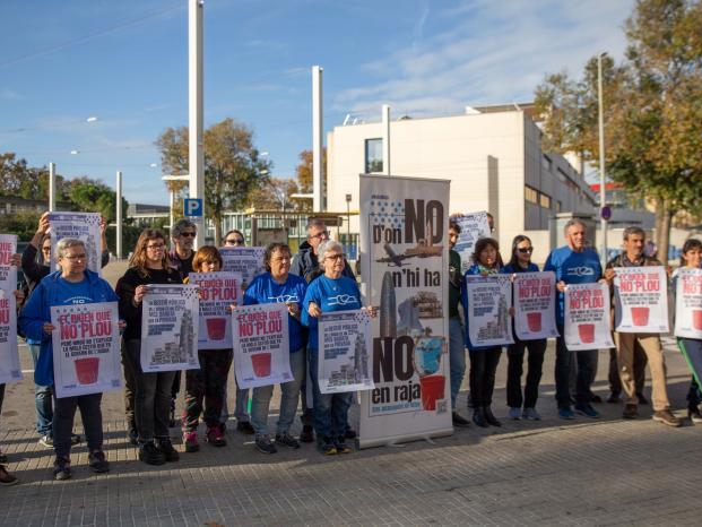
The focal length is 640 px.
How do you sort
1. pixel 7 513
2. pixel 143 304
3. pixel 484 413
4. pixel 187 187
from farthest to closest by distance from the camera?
pixel 187 187
pixel 484 413
pixel 143 304
pixel 7 513

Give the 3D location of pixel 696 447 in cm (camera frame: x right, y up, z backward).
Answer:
(329, -175, -617)

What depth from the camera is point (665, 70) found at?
22925 mm

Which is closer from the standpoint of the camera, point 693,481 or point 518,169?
point 693,481

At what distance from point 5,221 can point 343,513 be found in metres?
51.2

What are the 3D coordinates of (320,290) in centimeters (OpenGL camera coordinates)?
(-28, -25, -594)

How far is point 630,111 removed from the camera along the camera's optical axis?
2345 cm

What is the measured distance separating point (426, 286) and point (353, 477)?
6.78 feet

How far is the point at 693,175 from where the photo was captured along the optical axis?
22626 millimetres

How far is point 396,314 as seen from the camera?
20.6ft

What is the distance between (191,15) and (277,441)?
11.5 metres

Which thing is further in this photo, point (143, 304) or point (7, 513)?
point (143, 304)

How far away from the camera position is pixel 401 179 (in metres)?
6.31

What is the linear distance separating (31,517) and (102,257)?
3.00 metres

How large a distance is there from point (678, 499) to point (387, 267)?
10.0 ft

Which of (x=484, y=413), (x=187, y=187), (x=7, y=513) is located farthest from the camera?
(x=187, y=187)

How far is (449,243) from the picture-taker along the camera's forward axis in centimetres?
696

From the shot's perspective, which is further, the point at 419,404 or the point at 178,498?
the point at 419,404

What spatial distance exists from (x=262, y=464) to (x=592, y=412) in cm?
389

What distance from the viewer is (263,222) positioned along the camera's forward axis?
2222cm

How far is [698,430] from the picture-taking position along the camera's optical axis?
678 centimetres

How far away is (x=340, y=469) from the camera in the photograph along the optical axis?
18.1 ft

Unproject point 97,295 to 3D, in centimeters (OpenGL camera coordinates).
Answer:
(-216, -27, -543)
